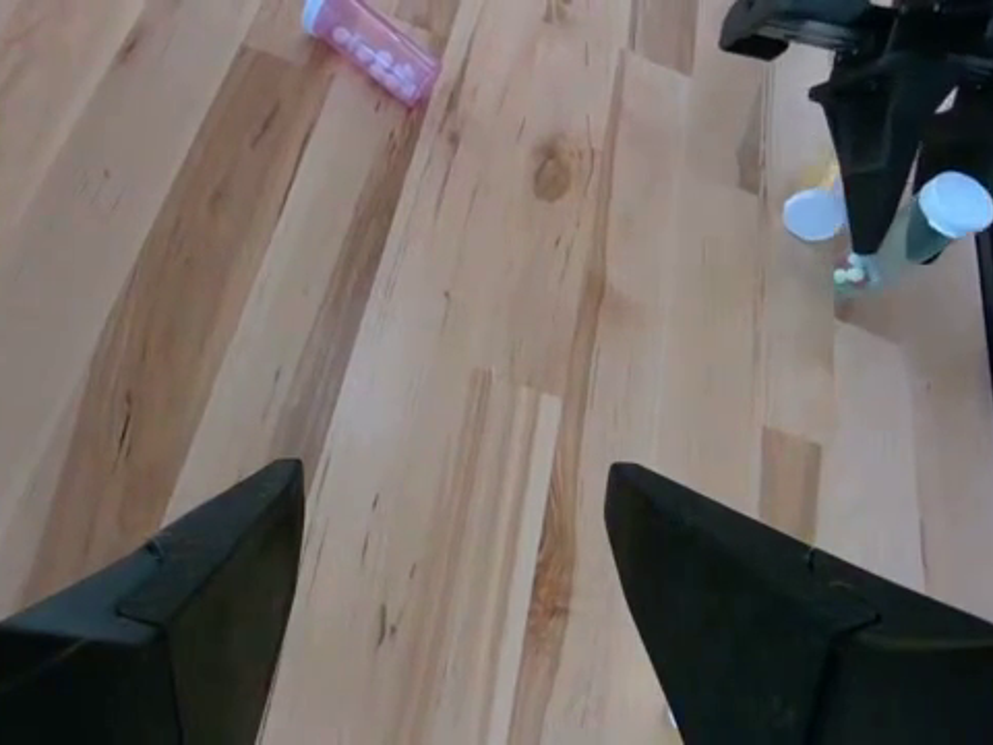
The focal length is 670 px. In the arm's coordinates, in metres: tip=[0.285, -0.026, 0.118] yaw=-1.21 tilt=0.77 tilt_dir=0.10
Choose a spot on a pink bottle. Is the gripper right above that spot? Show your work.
Pink bottle: at (414, 69)
Going straight down, the gripper lands at: (344, 577)
Gap right in the picture: about 0.022 m
Gap up in the picture: about 0.218 m
Picture right, in the arm's axes = (cos(yaw), sin(yaw)) = (cos(-1.21), sin(-1.21)) = (0.353, -0.936)
Picture up, in the arm's axes = (-sin(yaw), cos(yaw)) = (0.936, 0.353)
Move = gap right * picture right + gap up * picture up = 0.022 * (0.353, -0.936) + 0.218 * (0.936, 0.353) = (0.212, 0.056) m
New position = tip + move = (0.285, -0.026) + (0.212, 0.056) = (0.497, 0.030) m
Distance to move = sqrt(0.212^2 + 0.056^2) = 0.219 m
Lined up (within 0.02 m)? 0.219 >= 0.02, so no
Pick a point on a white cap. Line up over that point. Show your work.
White cap: at (956, 205)
Going straight down, the gripper lands at: (344, 577)
Gap right in the picture: about 0.231 m
Gap up in the picture: about 0.140 m
Picture right, in the arm's axes = (cos(yaw), sin(yaw)) = (cos(-1.21), sin(-1.21)) = (0.353, -0.936)
Picture up, in the arm's axes = (-sin(yaw), cos(yaw)) = (0.936, 0.353)
Move = gap right * picture right + gap up * picture up = 0.231 * (0.353, -0.936) + 0.140 * (0.936, 0.353) = (0.213, -0.167) m
New position = tip + move = (0.285, -0.026) + (0.213, -0.167) = (0.498, -0.193) m
Distance to move = sqrt(0.213^2 + (-0.167)^2) = 0.271 m
Already lined up (within 0.02 m)? 0.271 >= 0.02, so no
